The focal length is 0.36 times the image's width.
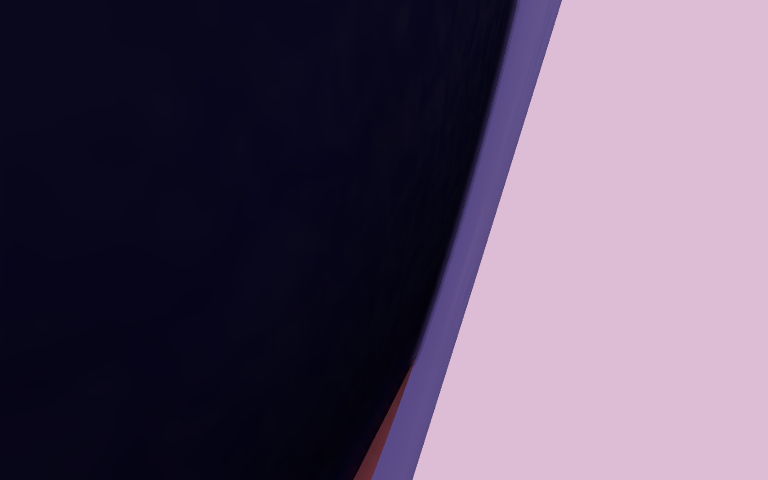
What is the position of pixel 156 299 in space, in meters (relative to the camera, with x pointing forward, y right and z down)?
(0.105, -0.082, 0.021)

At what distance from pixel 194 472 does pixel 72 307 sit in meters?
0.119

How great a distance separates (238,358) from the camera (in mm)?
155

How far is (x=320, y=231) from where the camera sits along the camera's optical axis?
194 millimetres

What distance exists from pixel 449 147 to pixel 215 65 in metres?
0.434

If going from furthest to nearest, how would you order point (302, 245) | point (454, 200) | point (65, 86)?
point (454, 200)
point (302, 245)
point (65, 86)

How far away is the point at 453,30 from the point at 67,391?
41.1cm

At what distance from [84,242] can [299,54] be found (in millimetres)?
110

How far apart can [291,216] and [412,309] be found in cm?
48.8

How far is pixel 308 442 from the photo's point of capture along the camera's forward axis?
28.3 centimetres

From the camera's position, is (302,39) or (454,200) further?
(454,200)

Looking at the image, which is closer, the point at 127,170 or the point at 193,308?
the point at 127,170

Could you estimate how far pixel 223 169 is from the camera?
4.53 inches

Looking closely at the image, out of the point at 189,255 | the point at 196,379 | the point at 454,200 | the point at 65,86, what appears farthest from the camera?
the point at 454,200

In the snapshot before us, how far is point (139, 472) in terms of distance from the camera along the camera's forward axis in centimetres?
11.9

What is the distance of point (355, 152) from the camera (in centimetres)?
20.6

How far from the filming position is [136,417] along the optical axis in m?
0.111

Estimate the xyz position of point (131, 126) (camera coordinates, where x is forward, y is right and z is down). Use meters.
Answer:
(0.084, -0.073, -0.033)

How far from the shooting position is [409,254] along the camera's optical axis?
44.5 centimetres

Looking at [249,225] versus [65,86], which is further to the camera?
[249,225]

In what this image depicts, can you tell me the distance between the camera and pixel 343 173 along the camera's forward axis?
0.200 m

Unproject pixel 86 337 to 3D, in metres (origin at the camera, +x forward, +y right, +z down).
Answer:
(0.089, -0.090, 0.030)

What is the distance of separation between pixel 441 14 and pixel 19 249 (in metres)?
0.338
